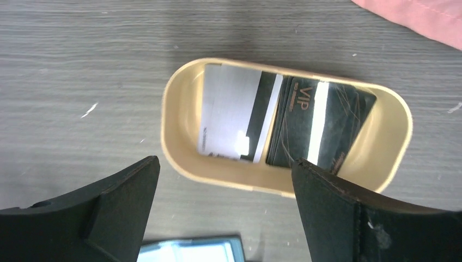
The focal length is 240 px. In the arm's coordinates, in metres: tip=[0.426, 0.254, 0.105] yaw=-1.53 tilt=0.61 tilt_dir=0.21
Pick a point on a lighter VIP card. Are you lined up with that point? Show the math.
Lighter VIP card: at (241, 88)
Spot straight below the gripper: (234, 130)
Offset right in the image ≈ 0.007 m
Offset up in the image ≈ 0.040 m
Image right, in the arm's axes = (cos(yaw), sin(yaw)) = (cos(-1.53), sin(-1.53)) = (0.041, -0.999)
Image up, in the arm's axes = (-sin(yaw), cos(yaw)) = (0.999, 0.041)
Move = offset right × image right + offset up × image up = 0.007 × (0.041, -0.999) + 0.040 × (0.999, 0.041) = (0.040, -0.005) m
Target = tip + move = (0.426, 0.254) + (0.040, -0.005) = (0.466, 0.249) m
Length of the move = √(0.040² + (-0.005)²) = 0.040 m
Lined up (within 0.02 m)? 0.040 ≥ 0.02, so no
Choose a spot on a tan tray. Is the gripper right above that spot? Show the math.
Tan tray: at (372, 160)
Spot straight below the gripper: (234, 130)
Offset right in the image ≈ 0.125 m
Offset up in the image ≈ -0.021 m
Image right, in the arm's axes = (cos(yaw), sin(yaw)) = (cos(-1.53), sin(-1.53)) = (0.041, -0.999)
Image up, in the arm's axes = (-sin(yaw), cos(yaw)) = (0.999, 0.041)
Move = offset right × image right + offset up × image up = 0.125 × (0.041, -0.999) + (-0.021) × (0.999, 0.041) = (-0.016, -0.126) m
Target = tip + move = (0.426, 0.254) + (-0.016, -0.126) = (0.410, 0.128) m
Length of the move = √((-0.016)² + (-0.126)²) = 0.127 m
Lined up (within 0.02 m)? 0.127 ≥ 0.02, so no
